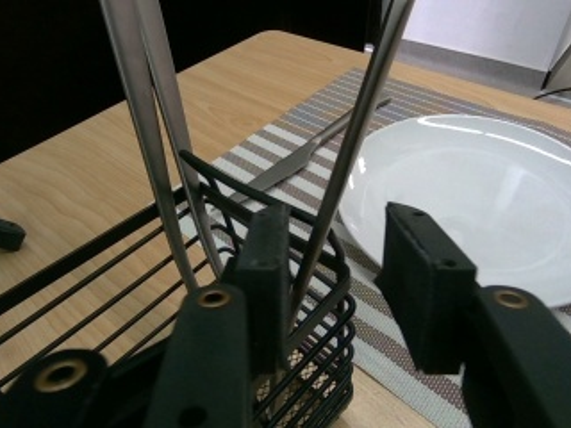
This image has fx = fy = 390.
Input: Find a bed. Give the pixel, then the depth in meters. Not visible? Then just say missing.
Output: missing
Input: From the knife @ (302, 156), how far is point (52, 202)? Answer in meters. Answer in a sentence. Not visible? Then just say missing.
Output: That's roughly 0.226m.
